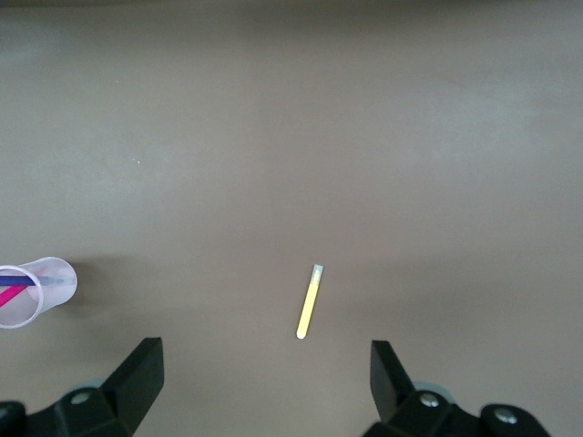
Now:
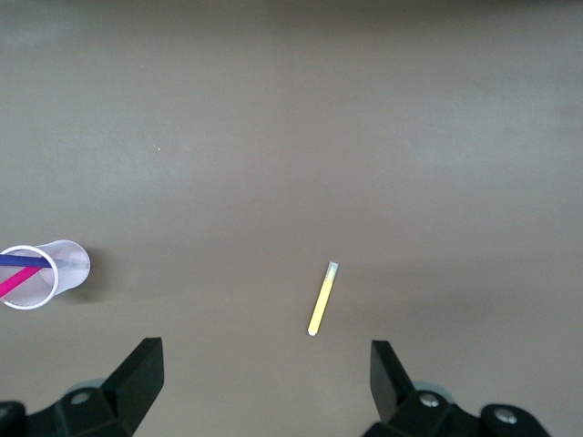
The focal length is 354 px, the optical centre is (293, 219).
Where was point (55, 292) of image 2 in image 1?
[41, 310]
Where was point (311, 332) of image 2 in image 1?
[300, 335]
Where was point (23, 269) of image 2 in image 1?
[8, 288]
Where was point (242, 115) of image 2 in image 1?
[220, 123]
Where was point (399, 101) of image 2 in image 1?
[375, 101]
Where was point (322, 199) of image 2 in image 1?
[303, 203]
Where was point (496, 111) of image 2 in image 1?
[473, 106]
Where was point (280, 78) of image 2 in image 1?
[255, 85]
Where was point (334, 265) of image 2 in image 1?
[319, 267]
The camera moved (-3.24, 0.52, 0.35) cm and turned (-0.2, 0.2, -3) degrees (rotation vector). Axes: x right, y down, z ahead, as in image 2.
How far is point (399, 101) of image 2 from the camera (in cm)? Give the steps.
In image 1: (375, 101)
Lens distortion: small
Without the rotation = (375, 101) rotated by (0.2, -0.2, 3) degrees = (380, 104)
Parallax in x = 380 - 399 = -19 px
Pixels from centre = 380 - 293 = 87 px
Depth = (focal length · move right - pixels from centre · move ahead) / parallax = (354 · (-3.24) - 87 · 0.35) / (-19) = (-1146.96 - 30.45) / (-19) = -1177.41 / (-19) = 62.0 cm
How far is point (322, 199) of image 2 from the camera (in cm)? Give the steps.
In image 1: (303, 203)
Lens distortion: small
Without the rotation = (303, 203) rotated by (0.2, -0.2, 3) degrees = (303, 202)
Parallax in x = 303 - 322 = -19 px
Pixels from centre = 303 - 293 = 10 px
Depth = (focal length · move right - pixels from centre · move ahead) / parallax = (354 · (-3.24) - 10 · 0.35) / (-19) = (-1146.96 - 3.5) / (-19) = -1150.46 / (-19) = 60.6 cm
